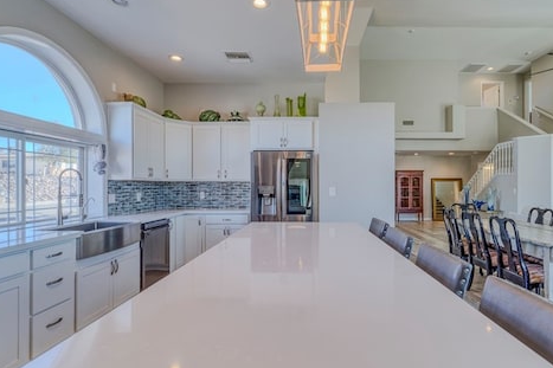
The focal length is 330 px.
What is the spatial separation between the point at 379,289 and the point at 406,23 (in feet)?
17.6

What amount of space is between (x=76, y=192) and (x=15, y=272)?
185cm

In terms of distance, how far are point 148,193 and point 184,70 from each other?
1773mm

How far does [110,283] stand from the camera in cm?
307

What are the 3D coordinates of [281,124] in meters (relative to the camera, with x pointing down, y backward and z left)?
(-0.83, -4.73, -0.09)

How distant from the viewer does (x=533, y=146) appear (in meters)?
6.60

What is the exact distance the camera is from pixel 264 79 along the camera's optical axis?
5142mm

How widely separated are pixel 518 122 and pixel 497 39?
7.76ft

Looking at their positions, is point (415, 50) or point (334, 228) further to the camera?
point (415, 50)

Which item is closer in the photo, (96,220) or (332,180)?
(96,220)

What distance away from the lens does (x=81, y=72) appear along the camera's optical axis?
11.6 ft

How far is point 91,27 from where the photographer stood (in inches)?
139

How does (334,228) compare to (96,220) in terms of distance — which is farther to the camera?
(96,220)

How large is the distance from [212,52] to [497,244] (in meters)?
3.70

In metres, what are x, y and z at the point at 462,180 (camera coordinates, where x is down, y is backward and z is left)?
(-0.12, -10.60, -6.26)

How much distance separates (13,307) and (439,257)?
235 cm

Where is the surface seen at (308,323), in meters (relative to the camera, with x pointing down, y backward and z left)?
(0.35, -0.82, -0.08)

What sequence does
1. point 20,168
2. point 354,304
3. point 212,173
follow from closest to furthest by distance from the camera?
1. point 354,304
2. point 20,168
3. point 212,173

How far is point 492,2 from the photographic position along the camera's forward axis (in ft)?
13.9

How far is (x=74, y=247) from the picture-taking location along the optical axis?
2587 mm

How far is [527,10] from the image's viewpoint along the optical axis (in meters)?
4.41

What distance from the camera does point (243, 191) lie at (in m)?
5.27

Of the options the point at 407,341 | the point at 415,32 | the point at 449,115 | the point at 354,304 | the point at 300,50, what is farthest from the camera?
the point at 449,115
